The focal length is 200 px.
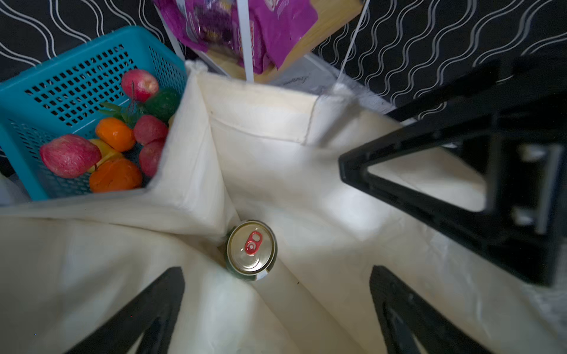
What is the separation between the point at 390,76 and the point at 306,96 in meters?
0.487

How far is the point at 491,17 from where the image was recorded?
0.324 meters

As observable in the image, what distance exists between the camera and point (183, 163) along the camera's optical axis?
0.331ft

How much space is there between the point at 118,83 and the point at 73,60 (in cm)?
7.0

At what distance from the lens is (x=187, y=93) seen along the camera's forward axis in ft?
0.339

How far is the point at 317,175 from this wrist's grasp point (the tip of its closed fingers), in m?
0.088

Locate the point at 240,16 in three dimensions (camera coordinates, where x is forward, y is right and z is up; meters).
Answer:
(0.178, -0.035, 0.126)

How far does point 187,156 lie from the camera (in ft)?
0.345

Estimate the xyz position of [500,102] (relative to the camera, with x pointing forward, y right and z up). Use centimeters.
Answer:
(6.1, 6.9, 1.8)

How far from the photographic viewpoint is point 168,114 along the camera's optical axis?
37.1cm

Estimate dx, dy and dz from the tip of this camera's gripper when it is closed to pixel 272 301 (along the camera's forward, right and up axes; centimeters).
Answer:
(20.9, -0.8, -14.4)

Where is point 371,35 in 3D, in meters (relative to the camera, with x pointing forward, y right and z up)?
(0.468, 0.221, 0.289)

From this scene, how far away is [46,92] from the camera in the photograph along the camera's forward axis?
13.30 inches

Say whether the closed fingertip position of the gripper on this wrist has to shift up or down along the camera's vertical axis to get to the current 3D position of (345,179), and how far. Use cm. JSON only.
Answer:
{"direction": "up", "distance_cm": 4.3}

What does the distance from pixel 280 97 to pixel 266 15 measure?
6.34 inches

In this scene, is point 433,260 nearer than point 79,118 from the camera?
Yes

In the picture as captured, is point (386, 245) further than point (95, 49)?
No

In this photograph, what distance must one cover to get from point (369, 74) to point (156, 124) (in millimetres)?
523

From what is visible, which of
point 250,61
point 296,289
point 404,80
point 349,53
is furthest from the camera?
point 349,53

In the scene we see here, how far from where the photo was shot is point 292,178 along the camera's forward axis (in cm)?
17.2

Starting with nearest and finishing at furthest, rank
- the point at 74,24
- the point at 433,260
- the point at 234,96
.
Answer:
1. the point at 234,96
2. the point at 433,260
3. the point at 74,24

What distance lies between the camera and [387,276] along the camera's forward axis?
0.274ft

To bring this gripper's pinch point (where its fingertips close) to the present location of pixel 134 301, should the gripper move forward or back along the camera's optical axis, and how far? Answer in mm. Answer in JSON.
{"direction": "back", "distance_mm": 23}

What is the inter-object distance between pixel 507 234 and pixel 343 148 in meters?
0.085

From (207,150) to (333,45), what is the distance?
1.813 ft

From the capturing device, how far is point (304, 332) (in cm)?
28.9

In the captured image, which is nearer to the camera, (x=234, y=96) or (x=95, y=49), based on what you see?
(x=234, y=96)
